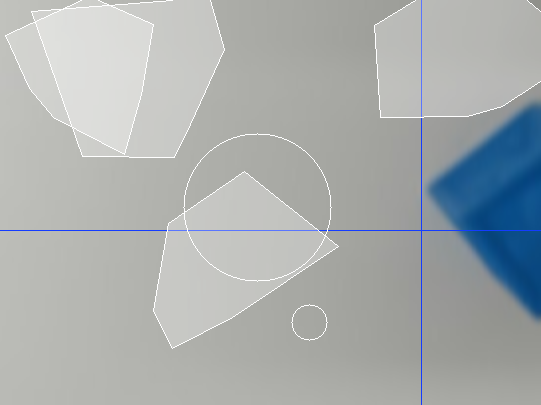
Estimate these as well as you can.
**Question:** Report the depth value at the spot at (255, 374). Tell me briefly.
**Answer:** Maybe 42.7 cm.

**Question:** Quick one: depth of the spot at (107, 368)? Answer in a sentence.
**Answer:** I'd say 42.1 cm.

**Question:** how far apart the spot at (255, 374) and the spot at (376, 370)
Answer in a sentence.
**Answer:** I get 5.2 cm.

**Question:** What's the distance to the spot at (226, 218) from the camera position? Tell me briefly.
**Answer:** Close to 41.3 cm.

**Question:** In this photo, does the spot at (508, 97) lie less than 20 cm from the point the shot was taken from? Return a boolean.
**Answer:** False

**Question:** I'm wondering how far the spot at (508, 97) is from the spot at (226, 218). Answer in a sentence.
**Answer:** That's roughly 12.3 cm.

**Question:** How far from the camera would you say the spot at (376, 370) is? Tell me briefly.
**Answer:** 43.1 cm from the camera.

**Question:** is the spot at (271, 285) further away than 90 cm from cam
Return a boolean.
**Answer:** False

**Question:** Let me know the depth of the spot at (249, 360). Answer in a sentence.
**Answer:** That's 42.6 cm.

